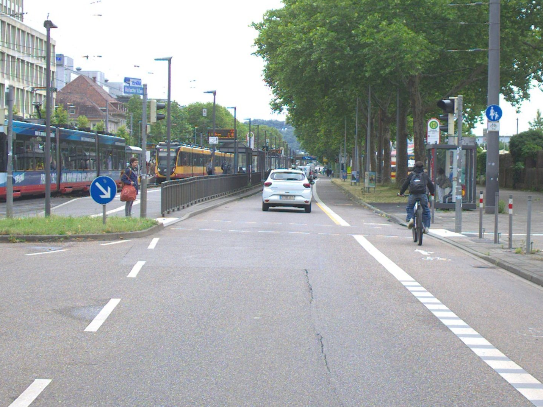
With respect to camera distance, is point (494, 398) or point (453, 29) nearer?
point (494, 398)

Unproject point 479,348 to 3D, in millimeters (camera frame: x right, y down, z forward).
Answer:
(1934, 1343, 12075)

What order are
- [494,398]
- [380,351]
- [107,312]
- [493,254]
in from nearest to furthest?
[494,398] < [380,351] < [107,312] < [493,254]

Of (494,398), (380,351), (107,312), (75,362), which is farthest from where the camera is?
(107,312)

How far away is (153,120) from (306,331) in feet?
68.4

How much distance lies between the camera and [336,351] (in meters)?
11.6

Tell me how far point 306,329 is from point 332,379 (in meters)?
3.29

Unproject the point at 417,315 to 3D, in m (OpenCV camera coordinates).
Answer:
(1.65, 1.27, 14.69)

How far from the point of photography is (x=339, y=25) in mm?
60619

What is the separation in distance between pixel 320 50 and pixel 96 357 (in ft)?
171

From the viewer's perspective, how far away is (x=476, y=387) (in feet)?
32.5

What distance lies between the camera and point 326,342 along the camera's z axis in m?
12.2

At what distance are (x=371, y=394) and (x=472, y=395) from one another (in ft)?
2.47

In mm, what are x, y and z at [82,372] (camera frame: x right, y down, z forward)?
(-1457, 1292, 10029)

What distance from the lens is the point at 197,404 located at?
8.71m

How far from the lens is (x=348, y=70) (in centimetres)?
7313

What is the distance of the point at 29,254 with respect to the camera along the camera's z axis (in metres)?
22.3

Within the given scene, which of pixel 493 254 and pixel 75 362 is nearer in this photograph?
pixel 75 362

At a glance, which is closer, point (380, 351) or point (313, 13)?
point (380, 351)

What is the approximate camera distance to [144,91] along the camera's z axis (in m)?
32.8

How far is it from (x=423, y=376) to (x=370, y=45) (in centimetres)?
5274

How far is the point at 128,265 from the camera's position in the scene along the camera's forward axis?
20331mm

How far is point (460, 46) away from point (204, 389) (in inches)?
2151
